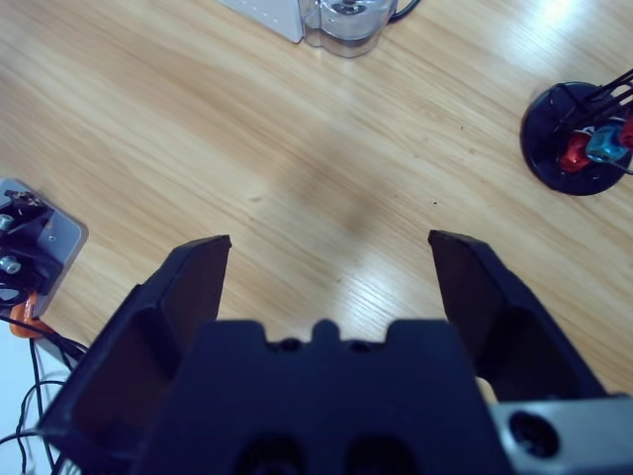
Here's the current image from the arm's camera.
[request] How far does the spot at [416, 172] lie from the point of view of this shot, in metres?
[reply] The depth is 0.292 metres.
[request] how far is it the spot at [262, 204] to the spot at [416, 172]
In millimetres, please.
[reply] Around 157 millimetres.
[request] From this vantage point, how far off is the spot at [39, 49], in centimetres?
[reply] I'd say 30.5 centimetres.
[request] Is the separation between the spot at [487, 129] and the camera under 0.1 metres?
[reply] no
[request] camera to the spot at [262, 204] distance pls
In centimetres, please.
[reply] Estimated at 29.7 centimetres.
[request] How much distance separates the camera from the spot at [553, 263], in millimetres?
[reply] The camera is 286 millimetres from the spot at [553, 263].
